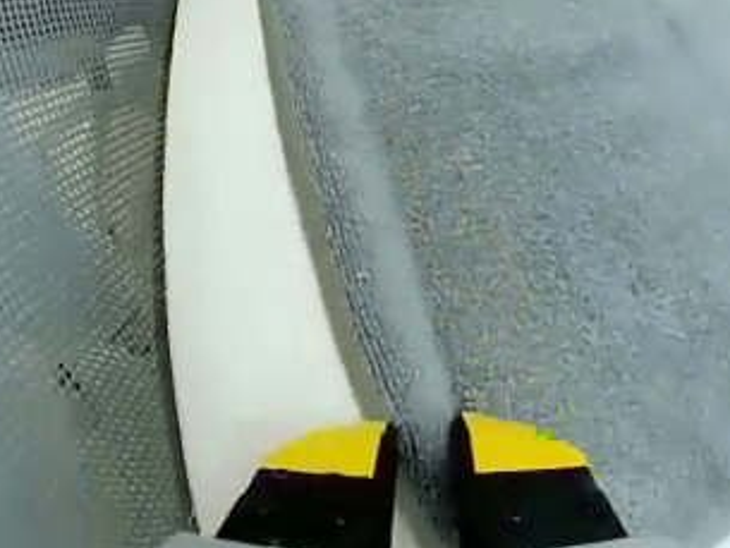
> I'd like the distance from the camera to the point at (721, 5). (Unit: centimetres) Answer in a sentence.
I'd estimate 18.4 cm.
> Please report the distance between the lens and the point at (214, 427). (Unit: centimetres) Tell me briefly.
About 13.2 cm from the camera.
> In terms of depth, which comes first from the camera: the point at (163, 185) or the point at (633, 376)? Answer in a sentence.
That's the point at (633, 376).
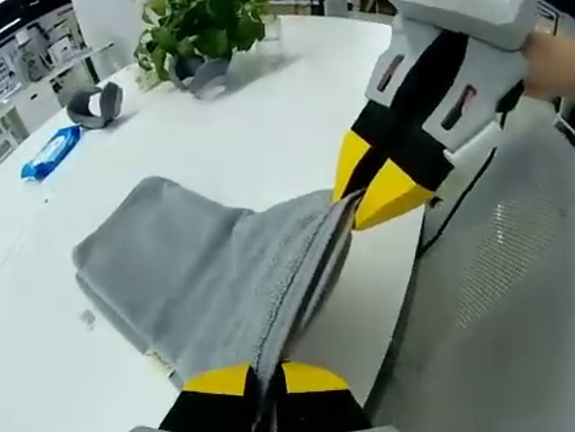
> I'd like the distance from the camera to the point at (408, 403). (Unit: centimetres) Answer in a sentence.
I'd estimate 18.5 cm.
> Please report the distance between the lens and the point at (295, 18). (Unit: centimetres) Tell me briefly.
About 130.0 cm from the camera.
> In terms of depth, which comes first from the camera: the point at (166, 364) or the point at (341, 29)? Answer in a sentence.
That's the point at (166, 364).
